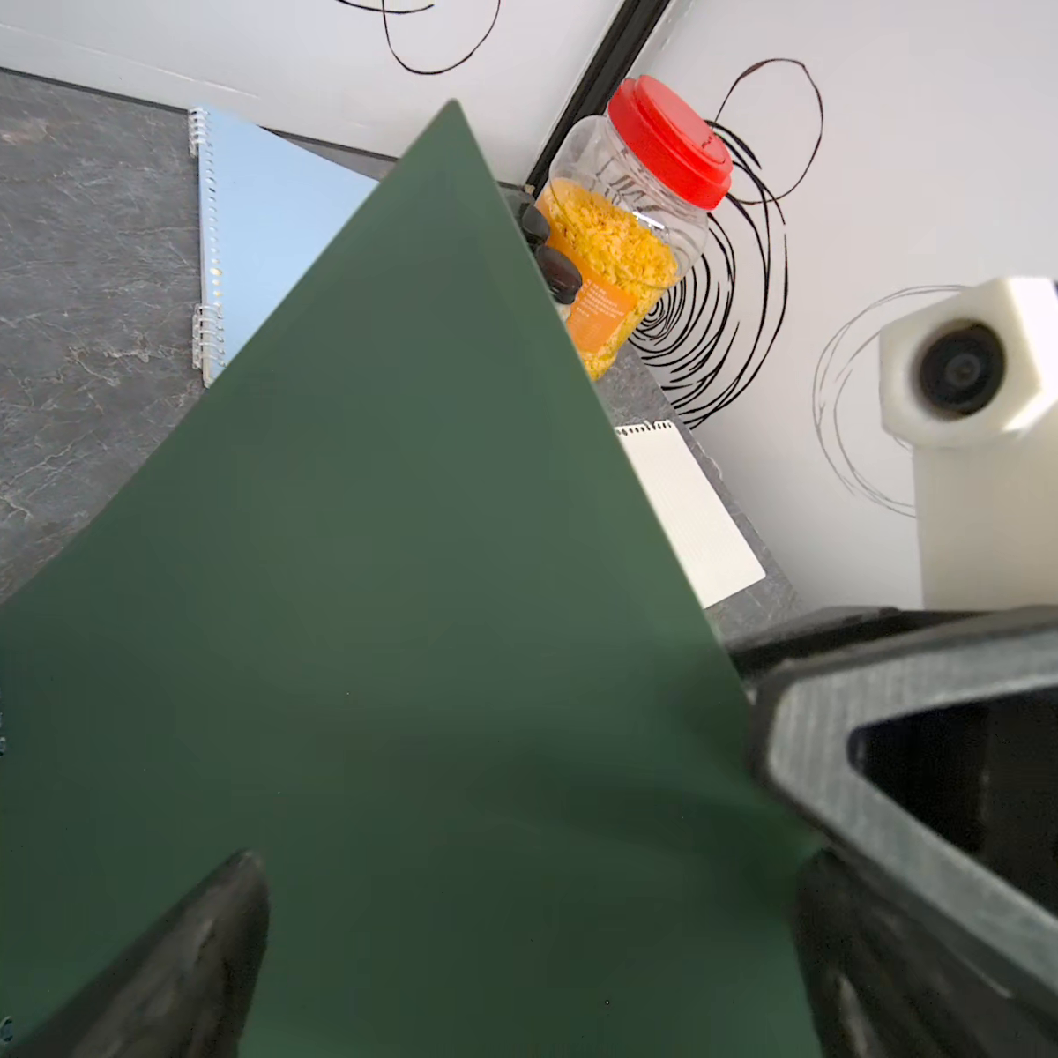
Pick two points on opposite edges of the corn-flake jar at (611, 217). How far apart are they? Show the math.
Physical size ≈ 13.1 cm
Edge pixels: (550, 168), (681, 274)
Size in the image = √((681 - 550)² + (274 - 168)²) = 169 px
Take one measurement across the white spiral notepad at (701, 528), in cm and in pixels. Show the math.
Physical size ≈ 18.1 cm
Edge pixels: (647, 423), (735, 592)
Size in the image = √((735 - 647)² + (592 - 423)²) = 191 px
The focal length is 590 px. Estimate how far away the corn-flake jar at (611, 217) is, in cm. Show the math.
Distance from the camera = focal length · physical size / size in the image = 590 · 13.1 / 169 = 45.7 cm
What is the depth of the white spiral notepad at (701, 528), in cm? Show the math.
Distance from the camera = focal length · physical size / size in the image = 590 · 18.1 / 191 = 55.9 cm
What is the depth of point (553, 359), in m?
0.11
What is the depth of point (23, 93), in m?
0.39
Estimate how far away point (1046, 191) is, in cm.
46.6
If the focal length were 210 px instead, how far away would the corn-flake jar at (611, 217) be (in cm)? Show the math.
Distance from the camera = focal length · physical size / size in the image = 210 · 13.1 / 169 = 16.3 cm
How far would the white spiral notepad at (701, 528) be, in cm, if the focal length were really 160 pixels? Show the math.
Distance from the camera = focal length · physical size / size in the image = 160 · 18.1 / 191 = 15.2 cm
